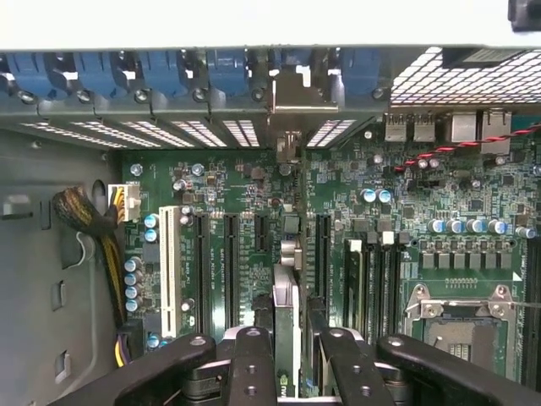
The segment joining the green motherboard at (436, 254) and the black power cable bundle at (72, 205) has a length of 218 millimetres.
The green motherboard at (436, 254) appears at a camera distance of 221 millimetres.
